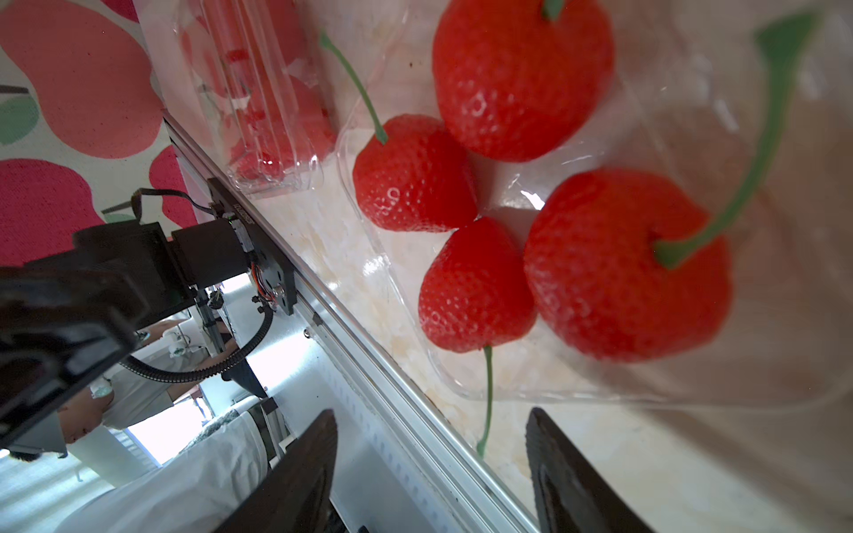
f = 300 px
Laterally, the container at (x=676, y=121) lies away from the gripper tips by 5.4 centimeters to the right.
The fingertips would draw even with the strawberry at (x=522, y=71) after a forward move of 0.6 centimeters.
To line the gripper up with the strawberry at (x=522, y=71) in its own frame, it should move 1.8 centimeters to the right and 9.3 centimeters up.
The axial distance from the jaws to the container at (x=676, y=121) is 0.9 centimeters.
